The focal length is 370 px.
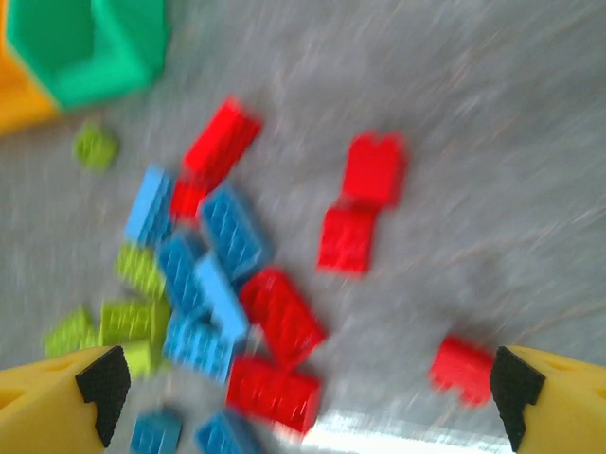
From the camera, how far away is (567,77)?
0.215 meters

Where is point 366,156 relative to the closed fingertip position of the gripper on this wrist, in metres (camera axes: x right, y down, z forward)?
(0.037, -0.077, 0.134)

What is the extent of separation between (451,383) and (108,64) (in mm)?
360

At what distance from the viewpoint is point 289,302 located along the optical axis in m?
0.257

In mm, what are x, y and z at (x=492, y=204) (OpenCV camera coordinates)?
(114, -12, 225)

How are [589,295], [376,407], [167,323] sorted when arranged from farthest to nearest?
[167,323] > [376,407] > [589,295]

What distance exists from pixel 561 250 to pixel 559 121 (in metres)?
0.075

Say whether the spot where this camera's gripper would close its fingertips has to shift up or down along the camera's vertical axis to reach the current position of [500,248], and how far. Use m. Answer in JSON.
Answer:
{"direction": "up", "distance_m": 0.021}

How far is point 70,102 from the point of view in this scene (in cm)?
36.1

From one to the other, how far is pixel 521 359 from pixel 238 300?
20.6 cm

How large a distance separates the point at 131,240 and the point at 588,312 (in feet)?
1.110

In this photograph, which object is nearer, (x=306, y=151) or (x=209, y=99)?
(x=306, y=151)

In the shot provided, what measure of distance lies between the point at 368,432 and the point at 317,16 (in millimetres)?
307

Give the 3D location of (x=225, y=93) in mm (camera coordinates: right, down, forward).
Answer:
(-70, -114, 321)

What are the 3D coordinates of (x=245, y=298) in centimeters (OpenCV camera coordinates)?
(-4.4, 5.4, 26.9)

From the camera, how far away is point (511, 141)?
22.4cm

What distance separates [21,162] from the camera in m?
0.443

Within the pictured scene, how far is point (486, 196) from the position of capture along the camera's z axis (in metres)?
0.227

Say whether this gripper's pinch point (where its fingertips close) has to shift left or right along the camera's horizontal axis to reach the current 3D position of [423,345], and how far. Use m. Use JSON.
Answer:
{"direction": "right", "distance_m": 0.074}

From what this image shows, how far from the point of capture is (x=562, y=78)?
0.216 meters

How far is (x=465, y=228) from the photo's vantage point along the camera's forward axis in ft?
0.756

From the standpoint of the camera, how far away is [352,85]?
0.891 feet

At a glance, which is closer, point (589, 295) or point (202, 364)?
point (589, 295)

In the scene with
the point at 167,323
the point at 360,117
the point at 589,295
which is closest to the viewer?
the point at 589,295

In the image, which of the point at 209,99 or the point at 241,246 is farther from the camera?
the point at 209,99

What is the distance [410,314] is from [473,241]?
61mm

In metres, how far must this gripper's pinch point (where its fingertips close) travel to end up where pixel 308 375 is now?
0.183
